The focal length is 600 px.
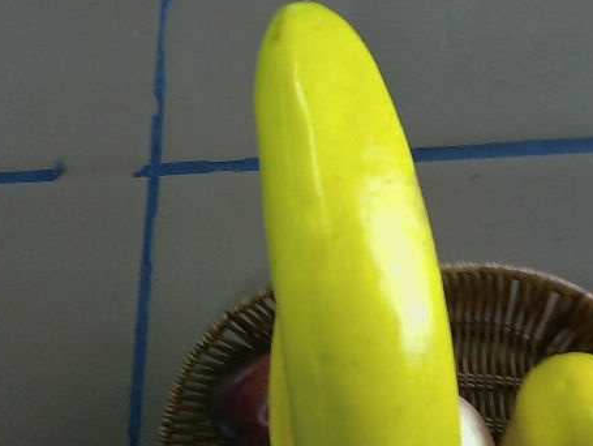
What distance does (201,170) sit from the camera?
463 millimetres

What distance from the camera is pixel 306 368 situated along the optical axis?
123 millimetres

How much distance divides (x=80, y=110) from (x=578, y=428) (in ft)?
1.409

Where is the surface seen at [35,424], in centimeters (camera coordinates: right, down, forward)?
(-19.8, 15.3, 47.3)

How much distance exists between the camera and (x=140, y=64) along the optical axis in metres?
0.496

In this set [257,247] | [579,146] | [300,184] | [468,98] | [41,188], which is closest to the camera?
[300,184]

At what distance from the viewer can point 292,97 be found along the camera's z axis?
0.440ft

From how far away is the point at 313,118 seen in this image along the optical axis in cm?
13.1

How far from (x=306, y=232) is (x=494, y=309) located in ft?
0.893

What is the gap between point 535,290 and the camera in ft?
1.126

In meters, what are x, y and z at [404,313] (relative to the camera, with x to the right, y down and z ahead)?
(0.021, 0.018, 0.119)

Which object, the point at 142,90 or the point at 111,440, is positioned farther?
the point at 142,90

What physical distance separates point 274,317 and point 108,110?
9.15 inches

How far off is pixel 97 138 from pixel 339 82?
0.402 m

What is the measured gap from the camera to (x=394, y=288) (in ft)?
0.394

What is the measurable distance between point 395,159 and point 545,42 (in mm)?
323

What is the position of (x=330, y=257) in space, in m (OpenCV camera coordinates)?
(0.007, 0.007, 0.122)

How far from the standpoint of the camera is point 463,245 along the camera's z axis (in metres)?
0.396

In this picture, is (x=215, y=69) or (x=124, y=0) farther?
(x=124, y=0)

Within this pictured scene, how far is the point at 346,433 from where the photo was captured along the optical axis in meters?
0.118

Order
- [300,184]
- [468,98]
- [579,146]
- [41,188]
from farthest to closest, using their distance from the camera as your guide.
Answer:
[41,188], [468,98], [579,146], [300,184]

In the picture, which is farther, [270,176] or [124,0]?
[124,0]

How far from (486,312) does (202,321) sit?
20.0 cm
